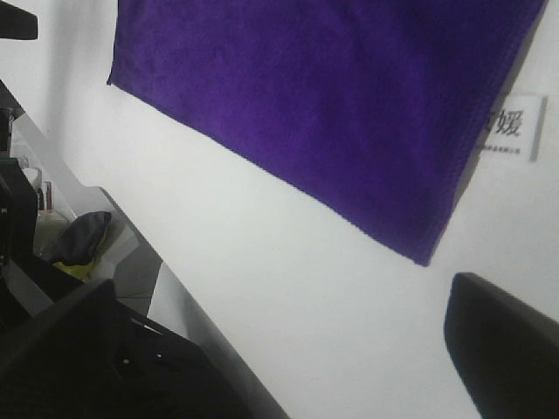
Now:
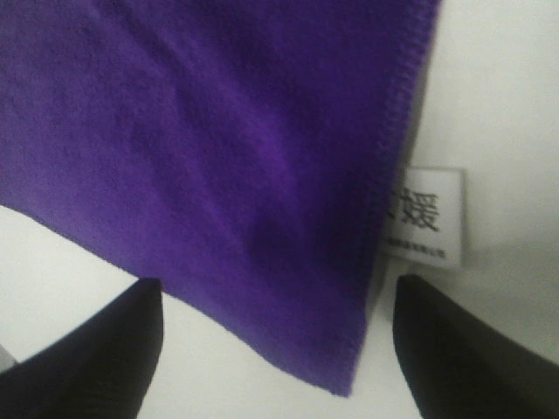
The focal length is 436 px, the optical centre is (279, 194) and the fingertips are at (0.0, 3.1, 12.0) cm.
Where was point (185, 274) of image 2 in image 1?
[321, 176]
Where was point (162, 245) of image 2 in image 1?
[309, 155]
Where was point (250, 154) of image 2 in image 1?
[396, 86]
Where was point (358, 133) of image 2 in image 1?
[478, 69]
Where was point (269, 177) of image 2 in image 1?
[406, 101]
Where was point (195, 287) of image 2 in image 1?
[326, 185]
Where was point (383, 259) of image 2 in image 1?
[475, 160]
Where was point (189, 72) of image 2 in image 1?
[366, 30]
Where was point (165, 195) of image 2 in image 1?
[322, 116]
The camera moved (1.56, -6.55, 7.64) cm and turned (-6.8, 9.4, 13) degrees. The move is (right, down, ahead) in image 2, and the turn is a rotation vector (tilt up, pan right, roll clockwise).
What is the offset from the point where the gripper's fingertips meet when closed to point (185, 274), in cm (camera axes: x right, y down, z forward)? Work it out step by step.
Match in image 1: (321, 176)
Lens distortion: small
Without the rotation = (321, 176) rotated by (6.8, -9.4, -13) degrees = (239, 123)
Shift in y = 123 − 274 = -151 px
Pixels from centre = 123 − 194 = -71 px
Depth = (focal length × move down − pixels from centre × move ahead) / shift = (436 × (-6.55) − (-71) × 7.64) / (-151) = (-2855.8 − (-542.44)) / (-151) = -2313.36 / (-151) = 15.3 cm
Right of the camera = (x − centre x) × depth / focal length = (185 − 279) × 15.3 / 436 = -3.3 cm
Down from the camera = (y − centre y) × depth / focal length = (274 − 194) × 15.3 / 436 = 2.8 cm
From the fingertips = (right, down, depth) − fingertips = (-3.3, 2.8, 15.3) − (0.0, 3.1, 12.0) = (-3.3, -0.3, 3.3) cm
Would closing now pinch that exact spot? no
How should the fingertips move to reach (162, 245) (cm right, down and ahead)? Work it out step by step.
Match in image 1: (309, 155)
Lens distortion: small
Without the rotation = (309, 155) rotated by (6.8, -9.4, -13) degrees = (222, 104)
Shift in y = 104 − 245 = -141 px
Pixels from centre = 104 − 194 = -90 px
Depth = (focal length × move down − pixels from centre × move ahead) / shift = (436 × (-6.55) − (-90) × 7.64) / (-141) = (-2855.8 − (-687.6)) / (-141) = -2168.2 / (-141) = 15.4 cm
Right of the camera = (x − centre x) × depth / focal length = (162 − 279) × 15.4 / 436 = -4.1 cm
Down from the camera = (y − centre y) × depth / focal length = (245 − 194) × 15.4 / 436 = 1.8 cm
From the fingertips = (right, down, depth) − fingertips = (-4.1, 1.8, 15.4) − (0.0, 3.1, 12.0) = (-4.1, -1.3, 3.4) cm
Would closing now pinch that exact spot? no
